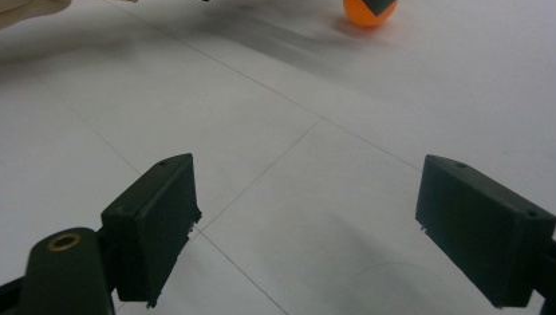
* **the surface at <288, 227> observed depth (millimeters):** 130
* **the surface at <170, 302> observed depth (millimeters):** 113
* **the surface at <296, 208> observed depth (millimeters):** 136
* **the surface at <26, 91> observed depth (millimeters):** 196
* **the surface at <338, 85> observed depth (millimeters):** 189
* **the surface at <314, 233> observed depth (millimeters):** 128
